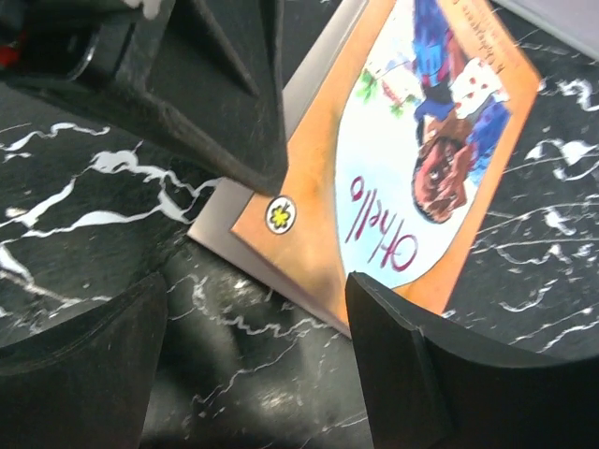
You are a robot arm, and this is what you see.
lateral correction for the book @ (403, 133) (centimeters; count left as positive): -7.1
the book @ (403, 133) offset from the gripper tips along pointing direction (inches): 2.5
